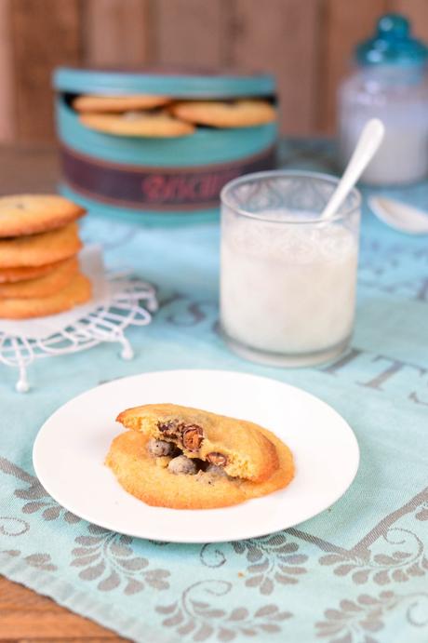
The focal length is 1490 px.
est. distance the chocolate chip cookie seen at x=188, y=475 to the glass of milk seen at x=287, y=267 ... 7.4 inches
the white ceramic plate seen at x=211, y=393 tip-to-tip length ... 6.7 inches
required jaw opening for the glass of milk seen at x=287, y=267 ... 3.3 inches
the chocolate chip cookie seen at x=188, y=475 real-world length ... 3.6 inches
